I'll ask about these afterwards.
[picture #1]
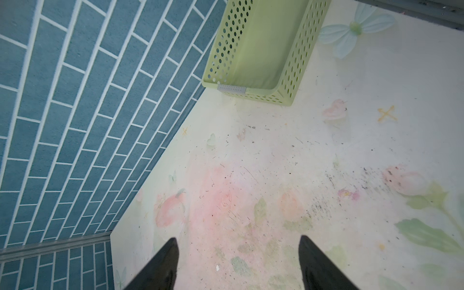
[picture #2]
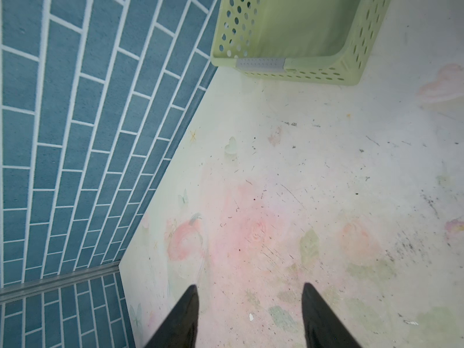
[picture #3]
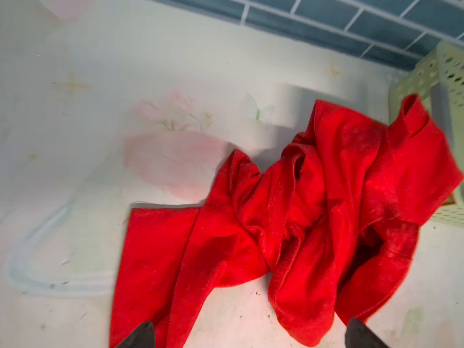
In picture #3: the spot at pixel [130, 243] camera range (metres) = 0.212
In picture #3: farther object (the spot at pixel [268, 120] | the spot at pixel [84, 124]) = spot at pixel [268, 120]
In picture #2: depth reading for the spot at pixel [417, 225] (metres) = 0.191
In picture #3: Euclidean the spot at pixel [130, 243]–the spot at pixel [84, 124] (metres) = 0.116
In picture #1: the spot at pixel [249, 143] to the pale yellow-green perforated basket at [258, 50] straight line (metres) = 0.222
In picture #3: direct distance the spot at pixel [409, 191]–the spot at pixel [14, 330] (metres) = 0.370
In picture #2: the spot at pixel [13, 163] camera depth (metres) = 0.402
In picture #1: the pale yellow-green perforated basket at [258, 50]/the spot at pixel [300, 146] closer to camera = spot at pixel [300, 146]
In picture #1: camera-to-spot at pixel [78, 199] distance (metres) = 0.587
